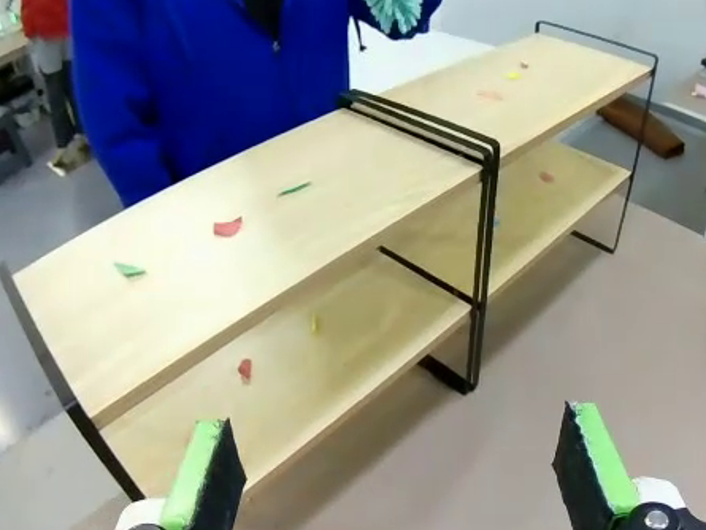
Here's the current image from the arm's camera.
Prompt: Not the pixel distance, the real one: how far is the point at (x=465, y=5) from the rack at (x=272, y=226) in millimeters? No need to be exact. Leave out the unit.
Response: 2464

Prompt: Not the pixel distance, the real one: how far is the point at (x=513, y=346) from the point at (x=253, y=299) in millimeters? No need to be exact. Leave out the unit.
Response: 493

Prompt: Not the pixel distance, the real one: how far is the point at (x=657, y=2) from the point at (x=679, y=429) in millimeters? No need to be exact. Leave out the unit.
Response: 3166

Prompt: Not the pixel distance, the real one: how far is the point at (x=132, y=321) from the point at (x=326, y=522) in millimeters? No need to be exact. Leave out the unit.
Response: 352

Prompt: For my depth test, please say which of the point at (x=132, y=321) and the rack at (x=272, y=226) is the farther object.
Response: rack at (x=272, y=226)

